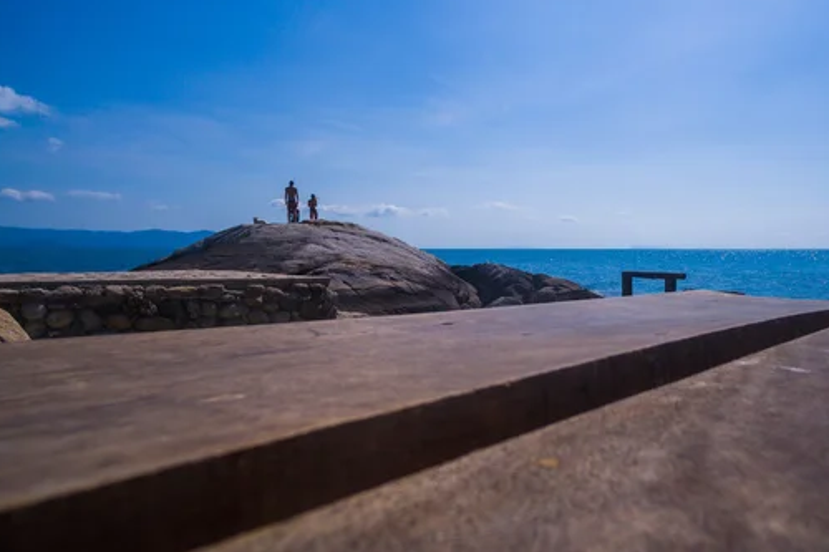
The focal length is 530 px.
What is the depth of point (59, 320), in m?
5.242
